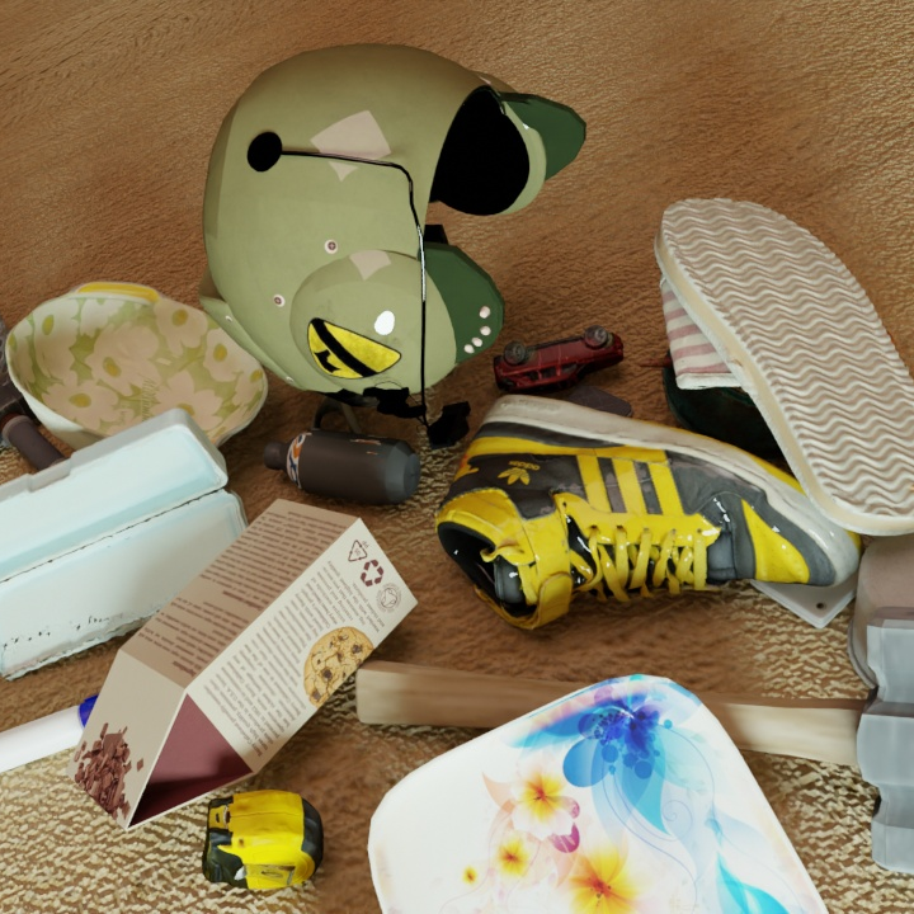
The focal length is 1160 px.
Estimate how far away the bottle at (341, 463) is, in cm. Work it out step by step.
Edge pixels: (263, 457), (419, 477)
True span parallel to the image plane ≈ 10.9 cm
Span in pixels = √((419 − 263)² + (477 − 457)²) = 157 px
Distance from the camera = focal length × true span ÷ span in pixels = 1160 × 10.9 ÷ 157 = 80.5 cm
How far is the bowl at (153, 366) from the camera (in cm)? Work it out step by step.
Edge pixels: (9, 376), (264, 369)
True span parallel to the image plane ≈ 18.9 cm
Span in pixels = √((264 − 9)² + (376 − 369)²) = 255 px
Distance from the camera = focal length × true span ÷ span in pixels = 1160 × 18.9 ÷ 255 = 86.0 cm
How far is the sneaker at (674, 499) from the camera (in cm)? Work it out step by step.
Edge pixels: (449, 490), (853, 591)
True span parallel to the image plane ≈ 23.9 cm
Span in pixels = √((853 − 449)² + (591 − 490)²) = 416 px
Distance from the camera = focal length × true span ÷ span in pixels = 1160 × 23.9 ÷ 416 = 66.6 cm
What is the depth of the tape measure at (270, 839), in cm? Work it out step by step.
Edge pixels: (205, 840), (324, 839)
True span parallel to the image plane ≈ 6.3 cm
Span in pixels = √((324 − 205)² + (840 − 839)²) = 119 px
Distance from the camera = focal length × true span ÷ span in pixels = 1160 × 6.3 ÷ 119 = 61.4 cm
